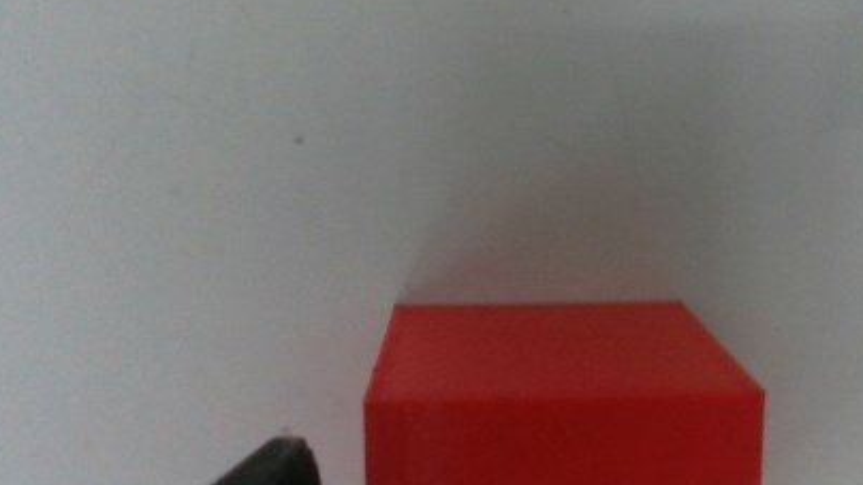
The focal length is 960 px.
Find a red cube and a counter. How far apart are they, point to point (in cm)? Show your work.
Red cube: pixel (562, 464), depth ≈ 12.1 cm
Counter: pixel (159, 131), depth ≈ 15.5 cm
Offset across the image ≈ 7.9 cm
Depth offset = 15.5 − 12.1 = 3.4 cm
Total distance = √(offset across the image² + depth offset²) = √(7.9² + 3.4²) = 8.6 cm
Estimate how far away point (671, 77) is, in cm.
16.2
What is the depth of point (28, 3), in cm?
14.9
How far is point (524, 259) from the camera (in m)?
0.165
